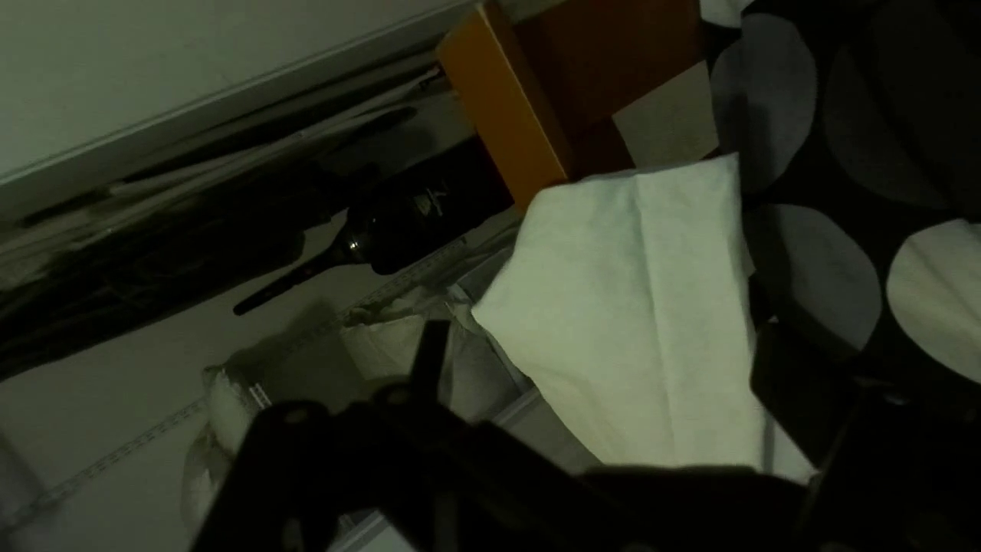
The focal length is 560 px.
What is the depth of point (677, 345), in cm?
30.1
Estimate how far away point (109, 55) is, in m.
0.894
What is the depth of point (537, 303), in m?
0.328
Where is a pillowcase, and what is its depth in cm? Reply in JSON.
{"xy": [635, 284], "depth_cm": 30.1}
